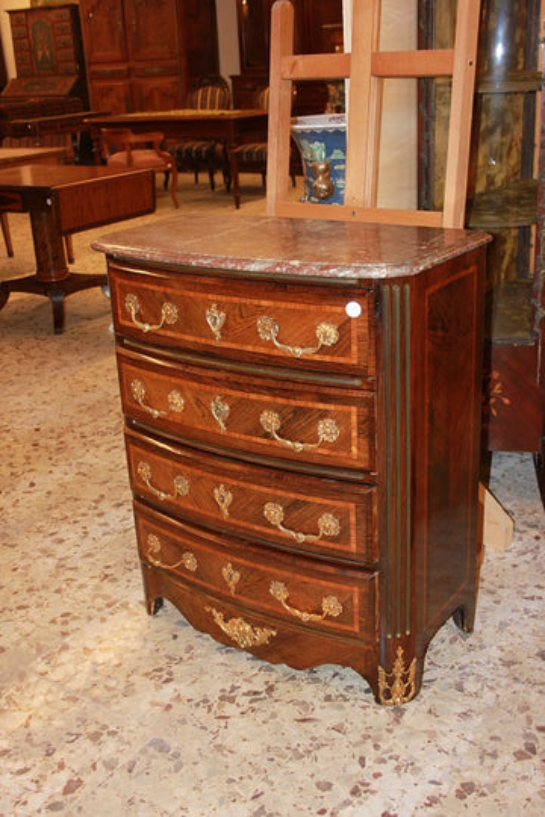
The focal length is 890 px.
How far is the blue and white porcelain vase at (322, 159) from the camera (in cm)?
254.9
